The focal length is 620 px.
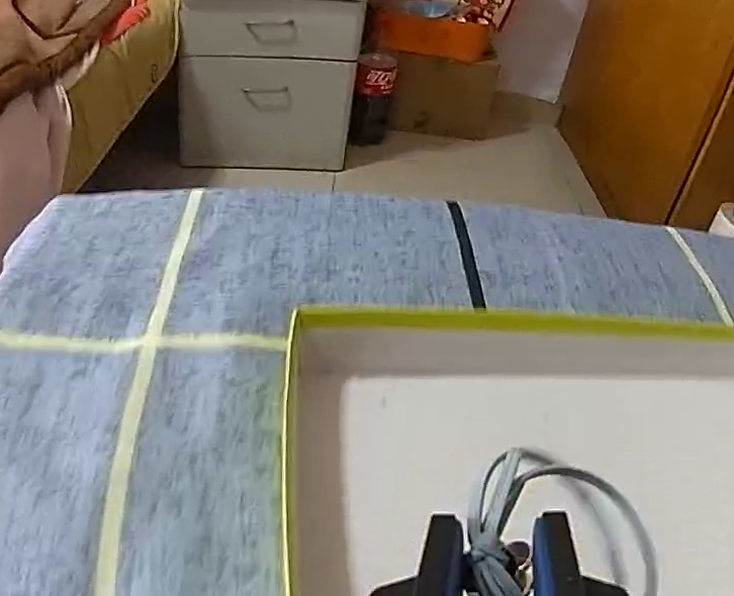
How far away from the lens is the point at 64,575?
0.588 feet

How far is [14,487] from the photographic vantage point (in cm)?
20.2

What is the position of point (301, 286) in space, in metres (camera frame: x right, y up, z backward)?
(-0.032, 0.006, -0.305)

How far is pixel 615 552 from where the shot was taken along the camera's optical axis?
0.664ft

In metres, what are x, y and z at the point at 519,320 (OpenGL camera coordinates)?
(0.064, -0.009, -0.256)

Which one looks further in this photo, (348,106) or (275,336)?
(348,106)

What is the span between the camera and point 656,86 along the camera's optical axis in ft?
3.717

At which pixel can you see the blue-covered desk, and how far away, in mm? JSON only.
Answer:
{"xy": [30, 486], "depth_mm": 204}

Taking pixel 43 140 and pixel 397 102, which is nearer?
pixel 43 140

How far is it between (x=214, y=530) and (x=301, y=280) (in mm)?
140

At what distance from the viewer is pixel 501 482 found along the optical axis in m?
0.134

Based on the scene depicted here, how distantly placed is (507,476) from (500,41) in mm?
1729

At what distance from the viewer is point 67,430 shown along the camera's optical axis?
0.740 feet

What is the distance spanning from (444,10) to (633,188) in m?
0.649

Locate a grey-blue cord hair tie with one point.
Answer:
[583,518]

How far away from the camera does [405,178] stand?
1.428 metres

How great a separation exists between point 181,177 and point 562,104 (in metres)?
1.097

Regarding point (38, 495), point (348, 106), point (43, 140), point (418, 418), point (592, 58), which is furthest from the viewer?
point (592, 58)

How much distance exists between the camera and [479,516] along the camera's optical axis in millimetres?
125
